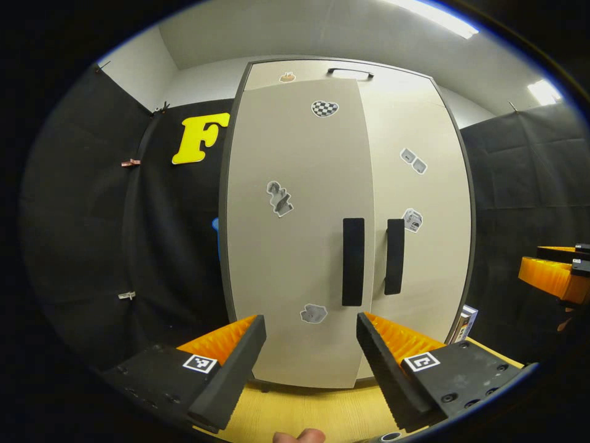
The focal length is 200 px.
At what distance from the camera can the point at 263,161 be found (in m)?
0.302

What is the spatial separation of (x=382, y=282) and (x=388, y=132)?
0.307 m

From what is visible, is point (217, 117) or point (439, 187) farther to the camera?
point (217, 117)

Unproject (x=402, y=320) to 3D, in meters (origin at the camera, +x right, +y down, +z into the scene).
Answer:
(0.203, 0.215, 0.290)

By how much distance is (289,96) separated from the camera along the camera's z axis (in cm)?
29.7

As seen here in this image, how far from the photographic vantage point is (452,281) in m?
0.288

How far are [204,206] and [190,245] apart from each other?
0.693 feet

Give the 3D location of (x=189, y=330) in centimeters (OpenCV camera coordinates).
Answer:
(-53.7, 60.1, 73.1)

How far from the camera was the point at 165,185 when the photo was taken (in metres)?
0.780

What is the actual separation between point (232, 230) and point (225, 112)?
93.1 centimetres

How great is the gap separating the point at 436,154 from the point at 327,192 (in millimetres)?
259

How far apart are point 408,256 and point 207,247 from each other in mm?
783

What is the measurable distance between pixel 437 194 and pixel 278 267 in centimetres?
31.9

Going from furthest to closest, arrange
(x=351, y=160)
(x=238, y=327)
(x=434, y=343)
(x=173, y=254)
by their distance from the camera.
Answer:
(x=173, y=254), (x=351, y=160), (x=238, y=327), (x=434, y=343)

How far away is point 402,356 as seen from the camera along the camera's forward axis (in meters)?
0.068

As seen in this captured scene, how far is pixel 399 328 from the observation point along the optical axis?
103 millimetres

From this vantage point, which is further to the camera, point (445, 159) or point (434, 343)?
point (445, 159)

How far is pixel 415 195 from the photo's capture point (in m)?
0.294

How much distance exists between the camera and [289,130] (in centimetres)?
29.2

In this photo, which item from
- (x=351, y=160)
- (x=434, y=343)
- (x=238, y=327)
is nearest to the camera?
(x=434, y=343)

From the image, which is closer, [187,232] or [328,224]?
[328,224]

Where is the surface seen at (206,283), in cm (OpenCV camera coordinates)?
(-40.4, 31.6, 78.8)

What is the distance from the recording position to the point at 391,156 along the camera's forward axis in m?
0.300
